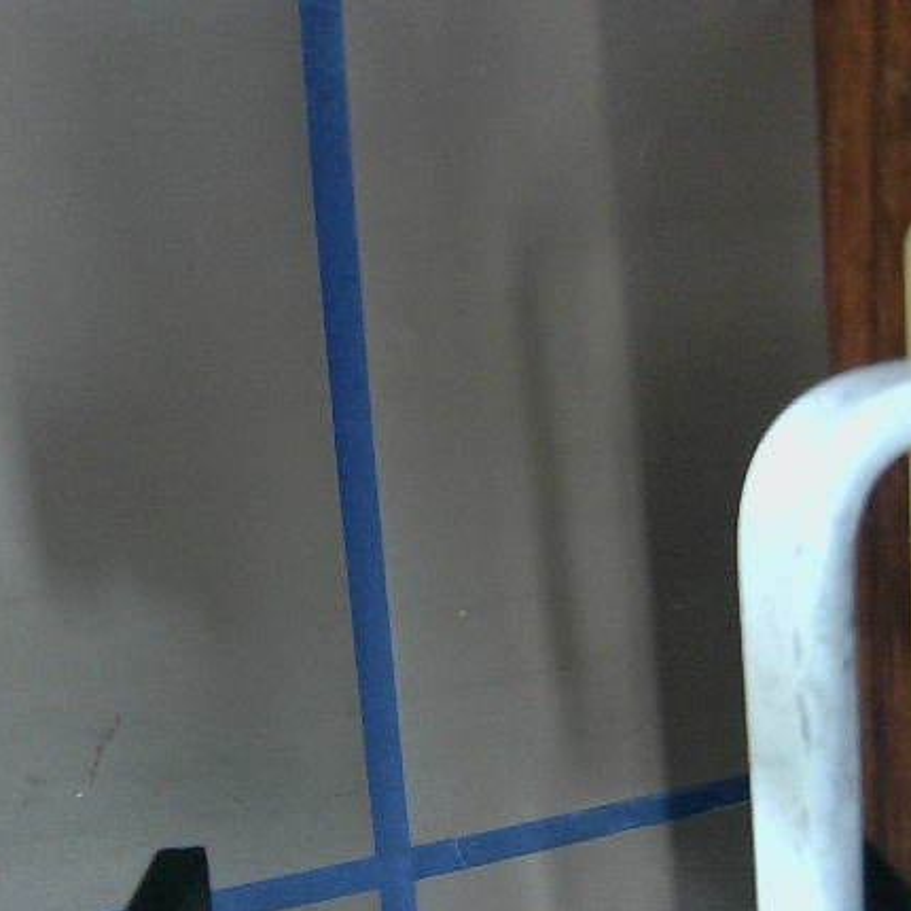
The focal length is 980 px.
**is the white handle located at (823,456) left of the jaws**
no

